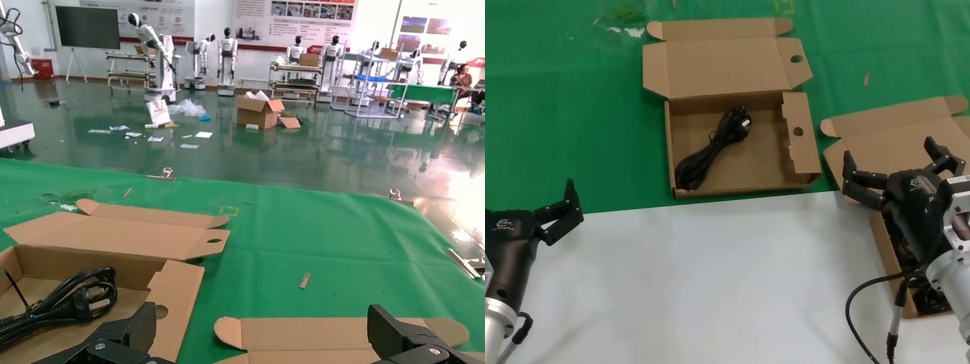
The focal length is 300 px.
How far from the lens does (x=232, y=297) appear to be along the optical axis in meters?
0.410

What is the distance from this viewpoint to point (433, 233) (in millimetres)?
593

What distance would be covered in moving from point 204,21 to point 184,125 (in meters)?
2.901

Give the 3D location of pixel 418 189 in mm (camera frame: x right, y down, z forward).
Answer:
(1689, 50, 2852)

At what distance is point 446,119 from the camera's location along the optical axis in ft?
18.335

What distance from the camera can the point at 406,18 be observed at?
510.3cm

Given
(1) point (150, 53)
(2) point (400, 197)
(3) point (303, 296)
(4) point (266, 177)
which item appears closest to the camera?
(3) point (303, 296)

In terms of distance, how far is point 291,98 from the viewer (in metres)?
5.885

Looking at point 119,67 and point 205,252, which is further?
point 119,67

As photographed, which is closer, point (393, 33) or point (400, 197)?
point (400, 197)

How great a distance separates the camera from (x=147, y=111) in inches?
182.37

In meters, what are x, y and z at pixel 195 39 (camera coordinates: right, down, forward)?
(-0.972, -2.864, 5.866)

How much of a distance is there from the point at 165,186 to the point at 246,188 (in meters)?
0.200

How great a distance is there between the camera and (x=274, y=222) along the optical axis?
1.983ft

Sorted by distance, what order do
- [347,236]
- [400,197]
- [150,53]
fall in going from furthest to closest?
[150,53]
[400,197]
[347,236]

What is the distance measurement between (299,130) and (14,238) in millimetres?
4128

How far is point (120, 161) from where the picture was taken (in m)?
2.848

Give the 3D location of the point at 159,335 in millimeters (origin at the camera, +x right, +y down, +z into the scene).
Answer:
(-80, 144, 280)

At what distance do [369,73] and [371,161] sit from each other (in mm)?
2408

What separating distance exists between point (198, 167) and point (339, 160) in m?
1.595

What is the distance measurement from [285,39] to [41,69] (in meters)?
4.846

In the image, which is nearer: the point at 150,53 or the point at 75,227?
the point at 75,227

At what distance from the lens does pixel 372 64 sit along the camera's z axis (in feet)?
16.318
